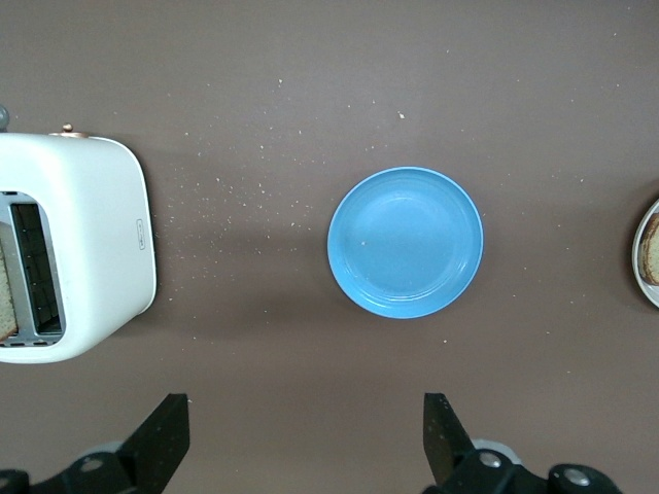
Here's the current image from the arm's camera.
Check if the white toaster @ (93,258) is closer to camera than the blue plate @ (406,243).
Yes.
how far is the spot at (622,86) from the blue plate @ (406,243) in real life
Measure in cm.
The distance is about 32.8 centimeters.
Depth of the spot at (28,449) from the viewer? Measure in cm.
I'd estimate 59.7 centimeters.
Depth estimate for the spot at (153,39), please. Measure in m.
Its depth is about 0.474 meters.
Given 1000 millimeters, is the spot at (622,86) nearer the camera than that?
Yes.
